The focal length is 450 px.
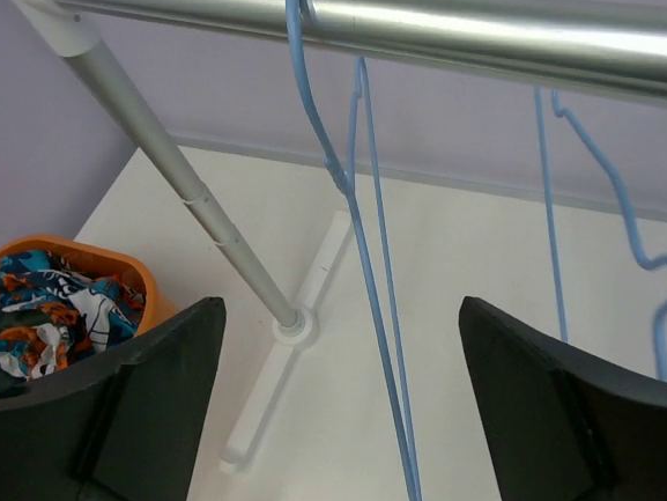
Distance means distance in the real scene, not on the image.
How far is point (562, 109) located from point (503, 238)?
0.181 metres

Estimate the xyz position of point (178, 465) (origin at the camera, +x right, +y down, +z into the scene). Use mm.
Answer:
(-38, 52, 111)

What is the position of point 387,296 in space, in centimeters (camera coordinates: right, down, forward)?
(7.3, 6.2, 60.5)

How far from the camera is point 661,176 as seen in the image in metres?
0.538

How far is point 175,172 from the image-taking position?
313mm

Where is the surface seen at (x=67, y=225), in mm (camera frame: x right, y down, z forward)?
(-484, -46, 830)

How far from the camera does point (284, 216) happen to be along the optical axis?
71.2cm

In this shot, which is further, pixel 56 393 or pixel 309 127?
pixel 309 127

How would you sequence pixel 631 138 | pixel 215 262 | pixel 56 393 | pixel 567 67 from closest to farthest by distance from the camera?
pixel 56 393
pixel 567 67
pixel 631 138
pixel 215 262

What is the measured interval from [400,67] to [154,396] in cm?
52.4

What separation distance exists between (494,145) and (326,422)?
16.34 inches

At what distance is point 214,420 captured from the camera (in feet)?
1.881

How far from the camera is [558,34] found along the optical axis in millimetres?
101

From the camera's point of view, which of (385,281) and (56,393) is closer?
(56,393)

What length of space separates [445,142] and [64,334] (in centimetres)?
51.0

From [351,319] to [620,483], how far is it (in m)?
0.539

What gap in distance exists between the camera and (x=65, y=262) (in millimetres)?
591

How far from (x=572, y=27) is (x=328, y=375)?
51.6 centimetres

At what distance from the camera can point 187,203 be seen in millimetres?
339

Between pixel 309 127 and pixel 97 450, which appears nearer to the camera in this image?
pixel 97 450

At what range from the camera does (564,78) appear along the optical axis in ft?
0.348

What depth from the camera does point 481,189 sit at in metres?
0.658

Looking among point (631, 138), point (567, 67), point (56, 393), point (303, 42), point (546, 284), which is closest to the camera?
point (56, 393)
